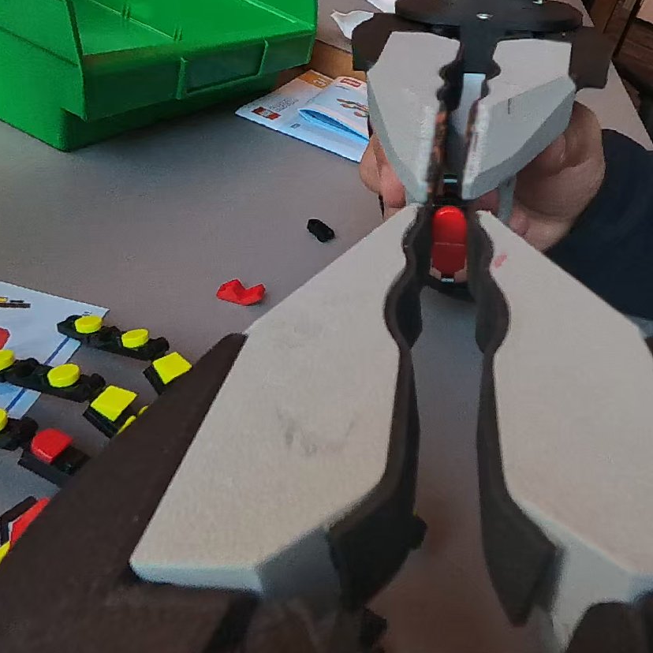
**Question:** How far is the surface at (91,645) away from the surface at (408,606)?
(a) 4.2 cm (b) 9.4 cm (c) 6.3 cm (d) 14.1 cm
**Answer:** d

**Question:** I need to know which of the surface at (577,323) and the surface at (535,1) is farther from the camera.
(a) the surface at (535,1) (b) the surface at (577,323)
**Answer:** a

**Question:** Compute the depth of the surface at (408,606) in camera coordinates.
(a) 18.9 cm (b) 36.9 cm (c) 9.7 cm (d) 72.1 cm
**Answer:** a

